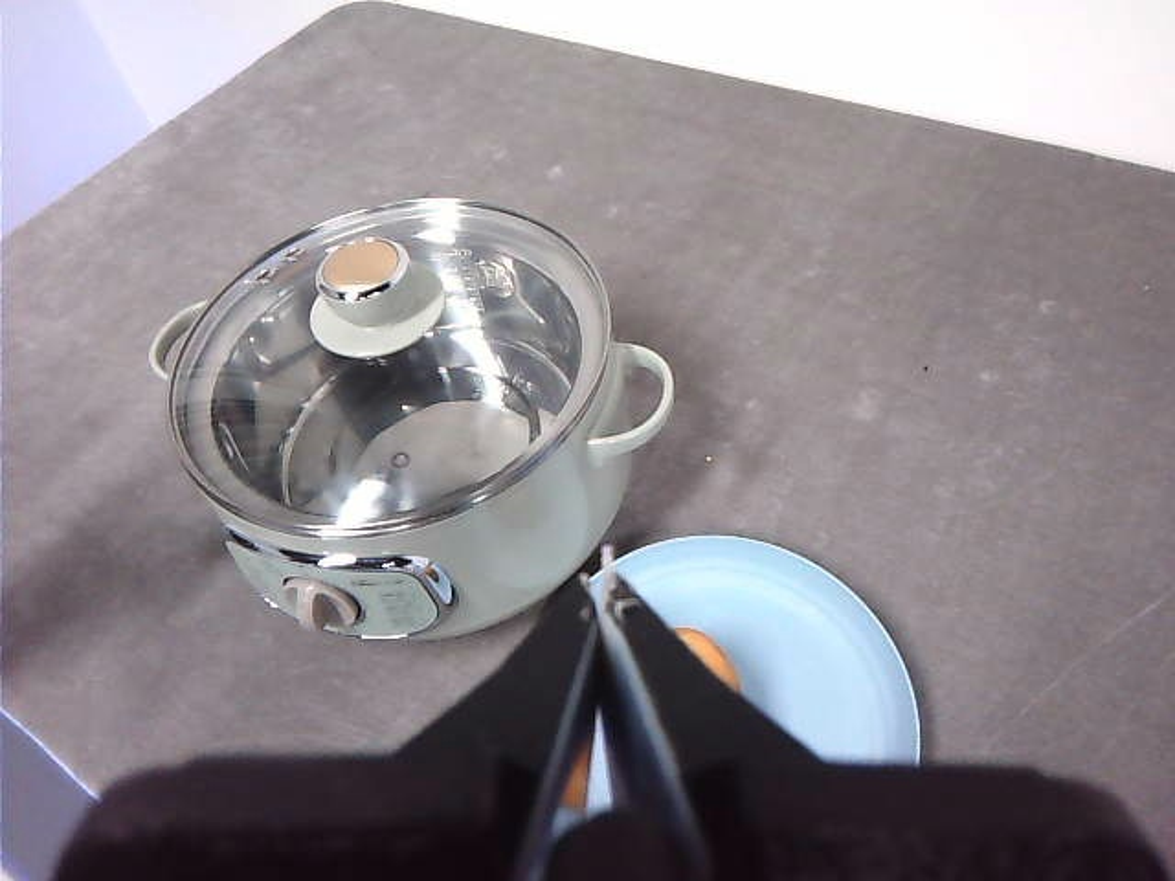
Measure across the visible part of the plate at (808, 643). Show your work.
Actual size: about 16.3 cm
Edge pixels: (685, 538), (918, 753)
Apparent size = sqrt((918 - 685)^2 + (753 - 538)^2) = 317 px
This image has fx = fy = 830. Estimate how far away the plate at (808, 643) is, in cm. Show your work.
Depth = focal length * actual size / apparent size = 830 * 16.3 / 317 = 42.7 cm
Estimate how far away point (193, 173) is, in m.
0.82
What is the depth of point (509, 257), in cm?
50.5
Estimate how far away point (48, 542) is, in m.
0.56
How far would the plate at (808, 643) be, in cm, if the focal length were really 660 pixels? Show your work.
Depth = focal length * actual size / apparent size = 660 * 16.3 / 317 = 33.9 cm
